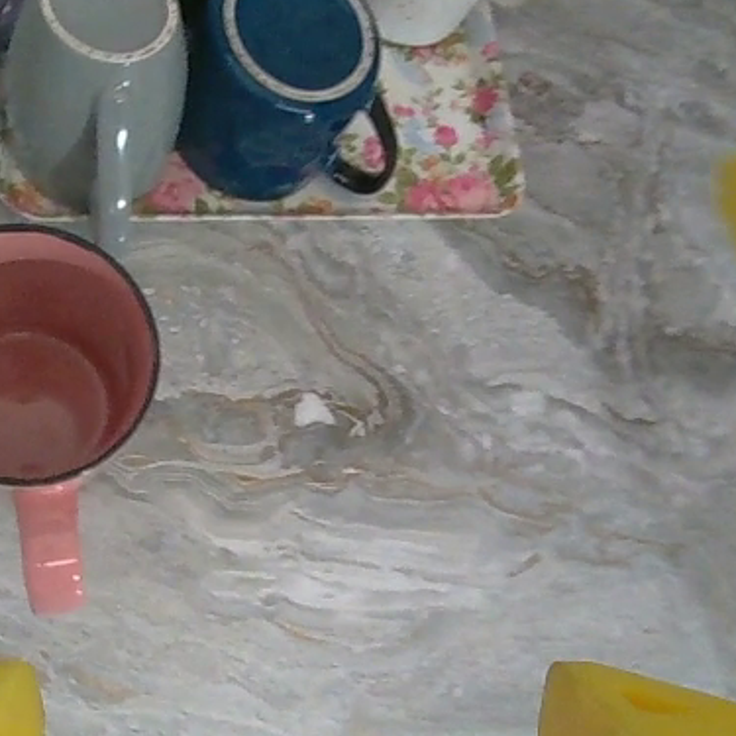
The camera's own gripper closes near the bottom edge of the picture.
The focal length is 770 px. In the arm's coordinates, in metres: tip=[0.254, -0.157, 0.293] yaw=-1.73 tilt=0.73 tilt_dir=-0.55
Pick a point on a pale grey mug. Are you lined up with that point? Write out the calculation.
Pale grey mug: pixel (99, 61)
Going straight down, the gripper lands at: (96, 619)
Error right in the picture ≈ -0.018 m
Error up in the picture ≈ 0.206 m
Picture right, in the arm's axes = (cos(yaw), sin(yaw)) = (cos(-1.73), sin(-1.73)) = (-0.159, -0.987)
Picture up, in the arm's axes = (-sin(yaw), cos(yaw)) = (0.987, -0.159)
Move = error right * picture right + error up * picture up = -0.018 * (-0.159, -0.987) + 0.206 * (0.987, -0.159) = (0.206, -0.015) m
Target = tip + move = (0.254, -0.157) + (0.206, -0.015) = (0.460, -0.172) m
Length of the move = sqrt(0.206^2 + (-0.015)^2) = 0.207 m
Lined up (within 0.02 m)? 0.207 >= 0.02, so no
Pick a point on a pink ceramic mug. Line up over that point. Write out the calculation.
Pink ceramic mug: pixel (20, 356)
Going straight down, the gripper lands at: (96, 619)
Error right in the picture ≈ -0.041 m
Error up in the picture ≈ 0.117 m
Picture right, in the arm's axes = (cos(yaw), sin(yaw)) = (cos(-1.73), sin(-1.73)) = (-0.159, -0.987)
Picture up, in the arm's axes = (-sin(yaw), cos(yaw)) = (0.987, -0.159)
Move = error right * picture right + error up * picture up = -0.041 * (-0.159, -0.987) + 0.117 * (0.987, -0.159) = (0.122, 0.022) m
Target = tip + move = (0.254, -0.157) + (0.122, 0.022) = (0.376, -0.135) m
Length of the move = sqrt(0.122^2 + 0.022^2) = 0.124 m
Lined up before moving (within 0.02 m)? 0.124 >= 0.02, so no
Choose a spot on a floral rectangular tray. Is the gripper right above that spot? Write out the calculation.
Floral rectangular tray: pixel (468, 179)
Going straight down, the gripper lands at: (96, 619)
Error right in the picture ≈ 0.203 m
Error up in the picture ≈ 0.249 m
Picture right, in the arm's axes = (cos(yaw), sin(yaw)) = (cos(-1.73), sin(-1.73)) = (-0.159, -0.987)
Picture up, in the arm's axes = (-sin(yaw), cos(yaw)) = (0.987, -0.159)
Move = error right * picture right + error up * picture up = 0.203 * (-0.159, -0.987) + 0.249 * (0.987, -0.159) = (0.213, -0.240) m
Target = tip + move = (0.254, -0.157) + (0.213, -0.240) = (0.467, -0.397) m
Length of the move = sqrt(0.213^2 + (-0.240)^2) = 0.321 m
Lined up (within 0.02 m)? 0.321 >= 0.02, so no
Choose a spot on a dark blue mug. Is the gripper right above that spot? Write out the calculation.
Dark blue mug: pixel (283, 61)
Going straight down, the gripper lands at: (96, 619)
Error right in the picture ≈ 0.060 m
Error up in the picture ≈ 0.237 m
Picture right, in the arm's axes = (cos(yaw), sin(yaw)) = (cos(-1.73), sin(-1.73)) = (-0.159, -0.987)
Picture up, in the arm's axes = (-sin(yaw), cos(yaw)) = (0.987, -0.159)
Move = error right * picture right + error up * picture up = 0.060 * (-0.159, -0.987) + 0.237 * (0.987, -0.159) = (0.224, -0.097) m
Target = tip + move = (0.254, -0.157) + (0.224, -0.097) = (0.478, -0.254) m
Length of the move = sqrt(0.224^2 + (-0.097)^2) = 0.244 m
Lined up (within 0.02 m)? 0.244 >= 0.02, so no
